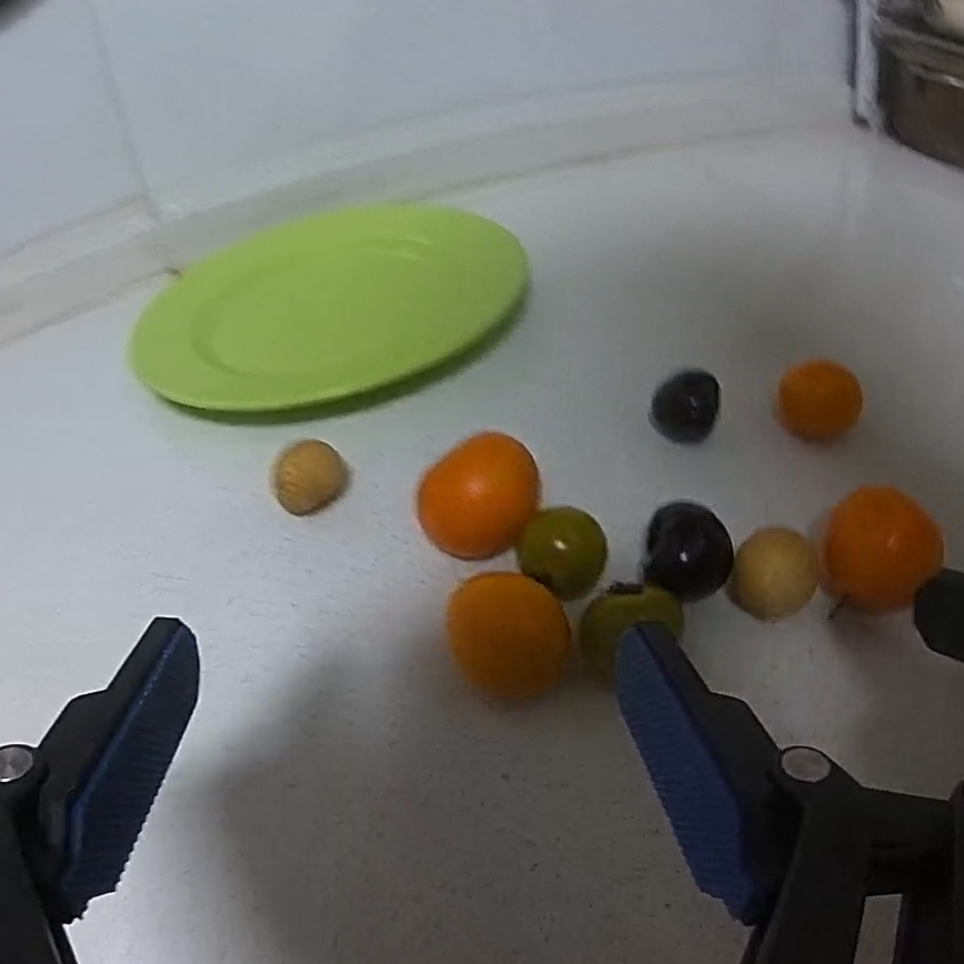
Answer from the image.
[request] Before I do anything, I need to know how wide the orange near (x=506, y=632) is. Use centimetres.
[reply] 3.2 cm.
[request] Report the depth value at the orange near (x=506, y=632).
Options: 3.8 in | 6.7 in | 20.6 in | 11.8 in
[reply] 6.7 in
